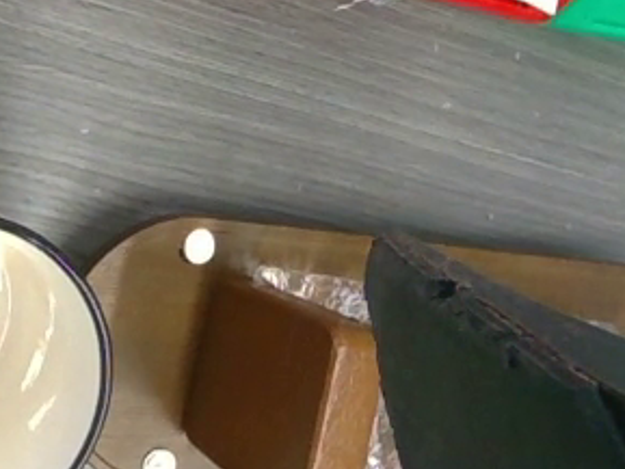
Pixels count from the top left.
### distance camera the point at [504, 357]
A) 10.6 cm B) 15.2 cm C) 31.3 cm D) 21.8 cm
A) 10.6 cm

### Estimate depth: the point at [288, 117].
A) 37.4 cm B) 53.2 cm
A) 37.4 cm

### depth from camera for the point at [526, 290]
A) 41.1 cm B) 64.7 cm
A) 41.1 cm

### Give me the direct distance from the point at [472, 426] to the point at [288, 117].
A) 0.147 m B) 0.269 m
B) 0.269 m

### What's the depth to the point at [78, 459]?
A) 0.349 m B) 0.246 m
B) 0.246 m

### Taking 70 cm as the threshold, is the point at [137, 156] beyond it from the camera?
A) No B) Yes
A) No

